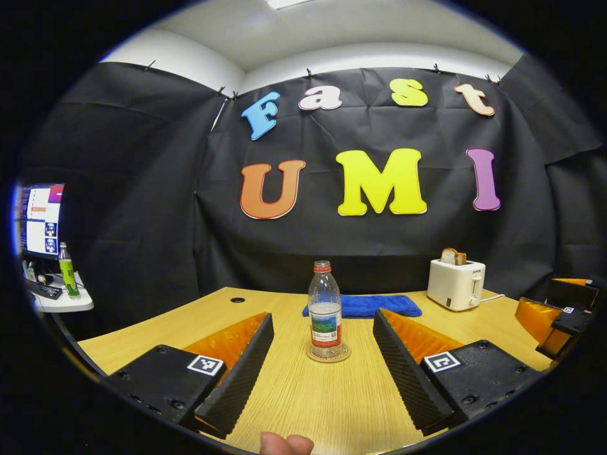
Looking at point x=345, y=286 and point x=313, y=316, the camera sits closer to point x=313, y=316.
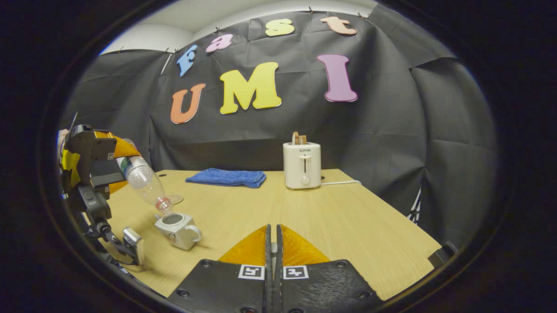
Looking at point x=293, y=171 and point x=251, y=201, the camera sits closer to point x=251, y=201.
